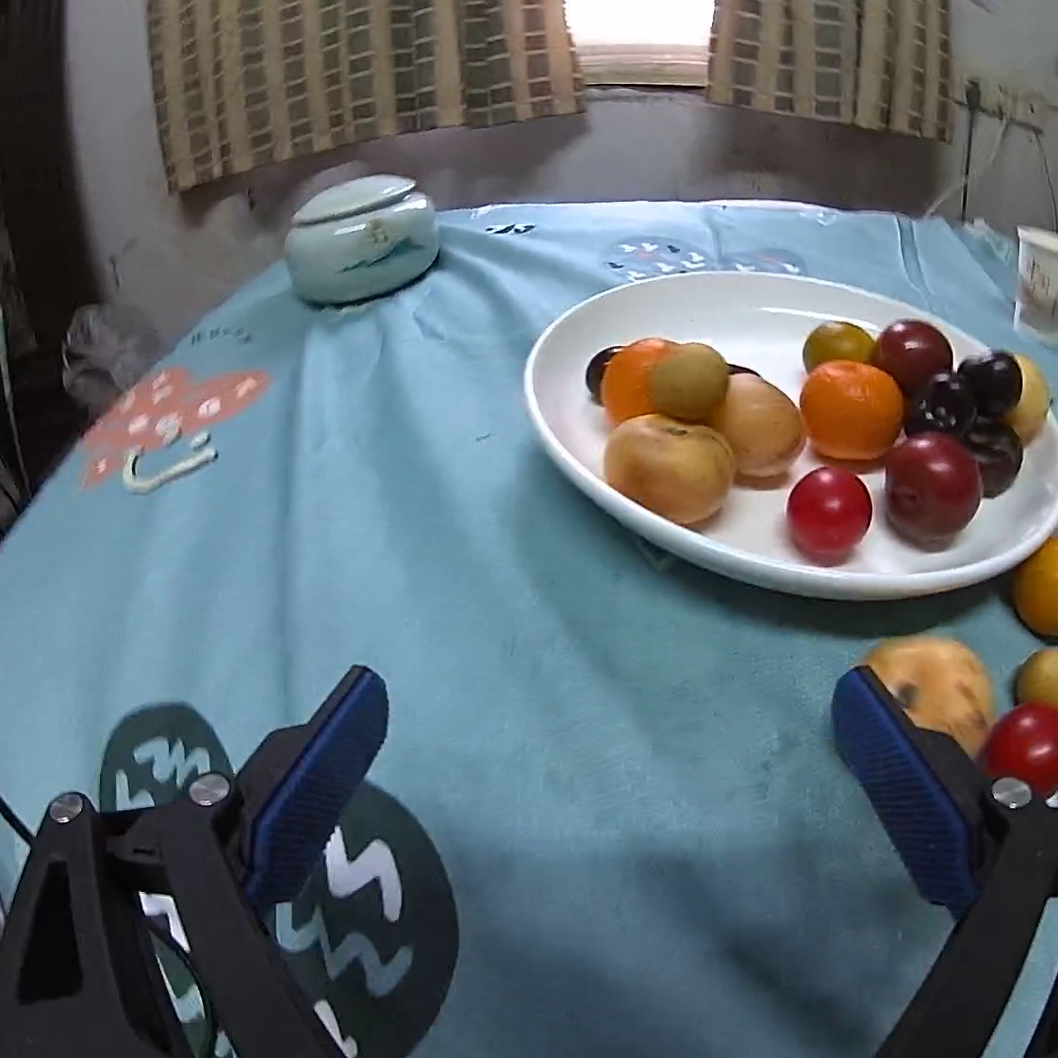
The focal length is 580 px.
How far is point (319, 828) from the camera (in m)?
0.07
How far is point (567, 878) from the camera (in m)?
0.13
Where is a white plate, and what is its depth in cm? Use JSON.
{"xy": [755, 320], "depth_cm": 33.0}
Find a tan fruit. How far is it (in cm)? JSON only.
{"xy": [677, 469], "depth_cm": 18.8}
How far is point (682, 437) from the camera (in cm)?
19.6
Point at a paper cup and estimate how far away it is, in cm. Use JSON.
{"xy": [1054, 264], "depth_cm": 31.2}
